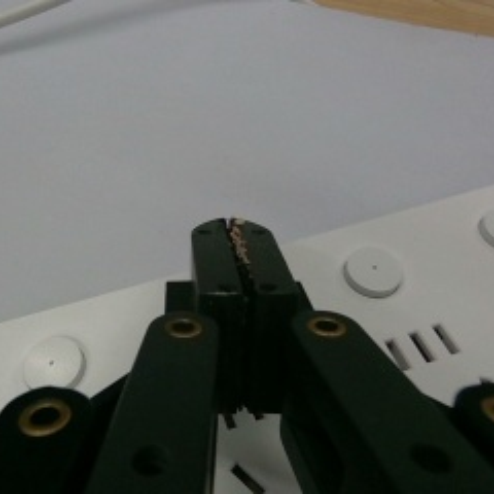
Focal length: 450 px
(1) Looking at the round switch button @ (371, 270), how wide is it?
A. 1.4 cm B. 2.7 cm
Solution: A
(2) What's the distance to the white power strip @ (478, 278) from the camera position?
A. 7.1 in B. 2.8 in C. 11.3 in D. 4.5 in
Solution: D
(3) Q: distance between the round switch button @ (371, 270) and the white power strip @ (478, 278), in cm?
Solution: 2.8 cm
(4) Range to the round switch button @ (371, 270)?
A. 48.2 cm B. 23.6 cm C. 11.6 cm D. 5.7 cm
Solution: C
